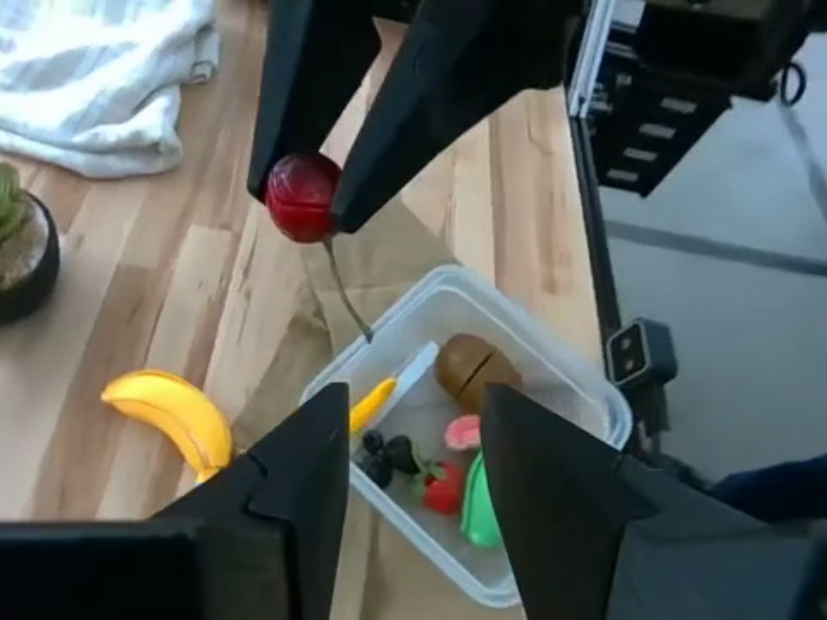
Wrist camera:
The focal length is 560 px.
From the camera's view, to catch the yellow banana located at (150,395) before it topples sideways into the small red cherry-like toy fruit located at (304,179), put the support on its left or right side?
right
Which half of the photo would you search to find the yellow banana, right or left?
left
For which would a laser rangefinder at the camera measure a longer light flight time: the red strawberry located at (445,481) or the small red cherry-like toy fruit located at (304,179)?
the red strawberry
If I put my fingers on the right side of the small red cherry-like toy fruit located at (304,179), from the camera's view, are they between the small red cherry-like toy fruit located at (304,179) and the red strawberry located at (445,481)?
yes
